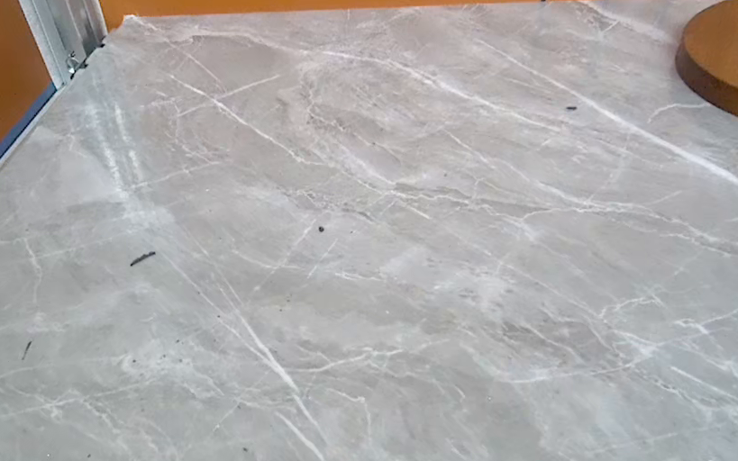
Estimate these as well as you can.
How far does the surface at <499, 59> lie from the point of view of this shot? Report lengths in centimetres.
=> About 36.0 centimetres from the camera.
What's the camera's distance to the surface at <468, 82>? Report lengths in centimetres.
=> Somewhere near 34.6 centimetres.
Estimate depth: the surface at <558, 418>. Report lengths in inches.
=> 7.7 inches from the camera.
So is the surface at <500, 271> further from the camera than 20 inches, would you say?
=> no
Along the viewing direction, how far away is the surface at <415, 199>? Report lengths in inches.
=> About 10.8 inches from the camera.
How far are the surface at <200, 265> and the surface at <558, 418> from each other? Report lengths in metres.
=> The distance is about 0.147 metres.
